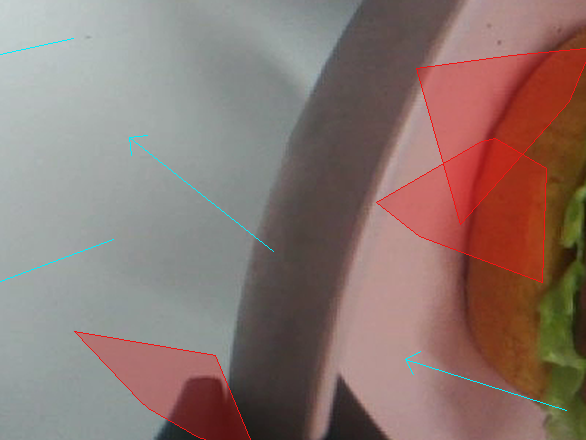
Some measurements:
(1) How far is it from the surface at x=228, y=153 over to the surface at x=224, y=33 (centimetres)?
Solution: About 4.5 centimeters
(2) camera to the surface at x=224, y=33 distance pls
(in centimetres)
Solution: About 26.4 centimeters
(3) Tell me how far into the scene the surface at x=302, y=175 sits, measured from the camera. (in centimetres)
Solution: About 9.7 centimeters
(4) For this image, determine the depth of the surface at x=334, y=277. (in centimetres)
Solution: About 8.6 centimeters
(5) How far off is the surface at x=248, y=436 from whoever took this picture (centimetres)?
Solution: About 9.6 centimeters
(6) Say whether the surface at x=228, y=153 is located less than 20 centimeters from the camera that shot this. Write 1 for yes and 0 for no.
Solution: 0
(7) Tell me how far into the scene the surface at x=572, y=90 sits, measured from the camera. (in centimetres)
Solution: About 16.1 centimeters
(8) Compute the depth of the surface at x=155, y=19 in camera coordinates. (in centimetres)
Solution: About 24.3 centimeters
